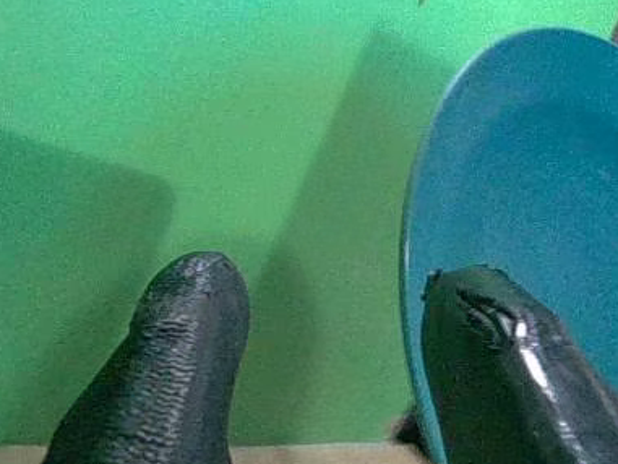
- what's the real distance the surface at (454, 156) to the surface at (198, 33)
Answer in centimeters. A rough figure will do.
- about 19 cm
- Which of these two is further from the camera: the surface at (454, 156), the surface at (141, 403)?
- the surface at (454, 156)
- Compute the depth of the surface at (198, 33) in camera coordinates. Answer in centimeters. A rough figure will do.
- about 35 cm
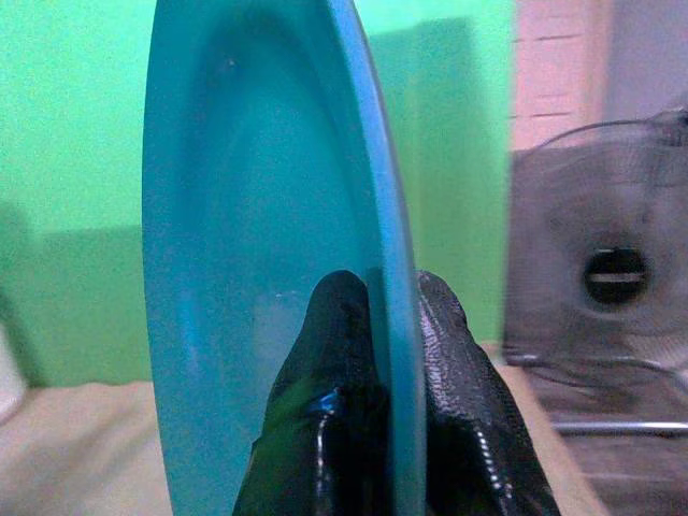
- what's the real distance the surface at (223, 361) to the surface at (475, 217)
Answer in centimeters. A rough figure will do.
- about 28 cm
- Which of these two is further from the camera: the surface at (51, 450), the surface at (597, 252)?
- the surface at (597, 252)
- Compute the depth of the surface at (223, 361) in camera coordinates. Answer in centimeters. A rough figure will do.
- about 19 cm
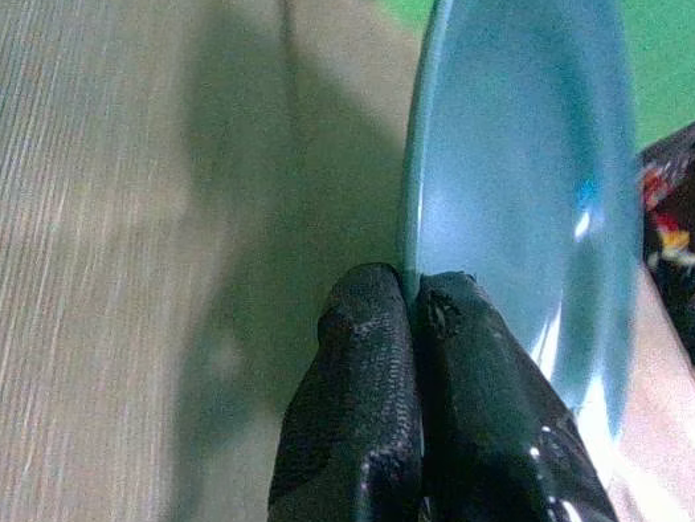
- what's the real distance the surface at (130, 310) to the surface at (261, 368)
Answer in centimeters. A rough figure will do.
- about 4 cm
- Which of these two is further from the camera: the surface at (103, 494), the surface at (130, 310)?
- the surface at (130, 310)
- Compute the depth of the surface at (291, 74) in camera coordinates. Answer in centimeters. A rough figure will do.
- about 21 cm
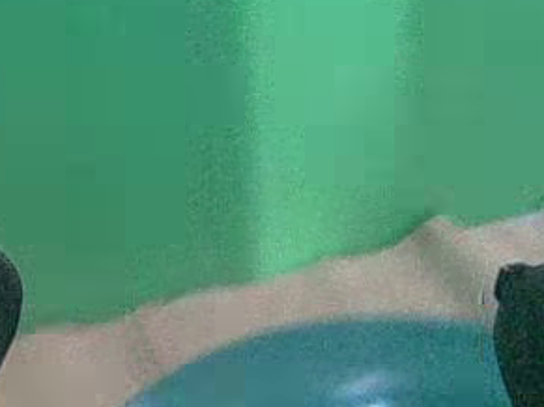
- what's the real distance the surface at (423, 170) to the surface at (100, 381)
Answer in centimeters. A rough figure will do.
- about 20 cm
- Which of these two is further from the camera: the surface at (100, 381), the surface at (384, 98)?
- the surface at (384, 98)
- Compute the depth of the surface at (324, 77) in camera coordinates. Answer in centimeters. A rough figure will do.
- about 37 cm
